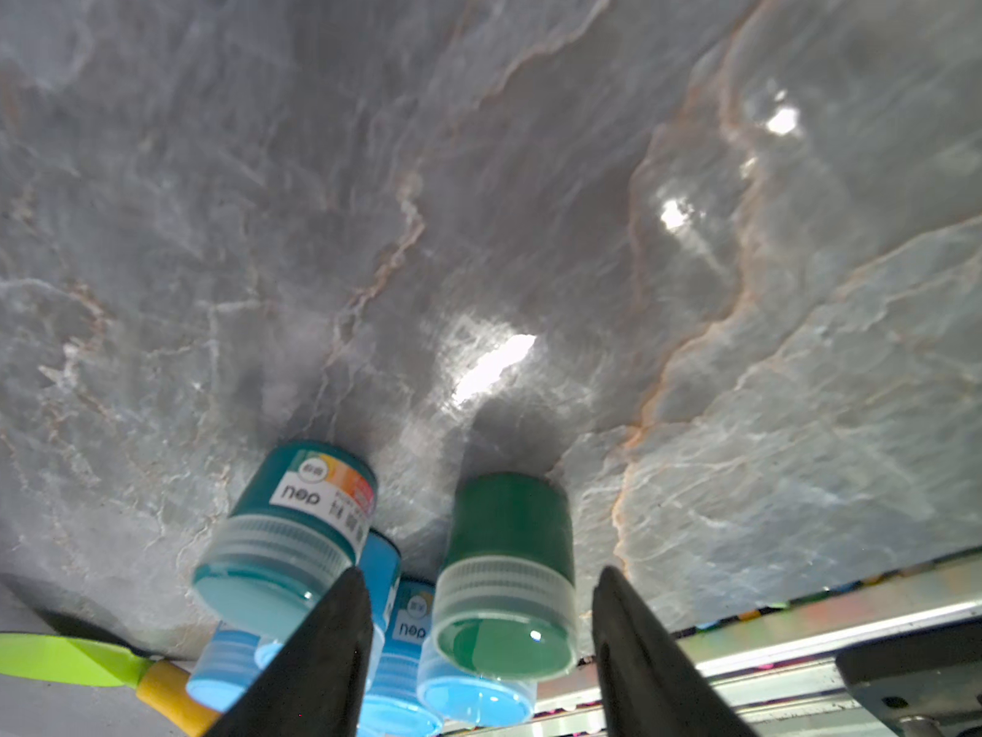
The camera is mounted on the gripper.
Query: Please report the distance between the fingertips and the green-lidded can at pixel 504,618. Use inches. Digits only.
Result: 0.5
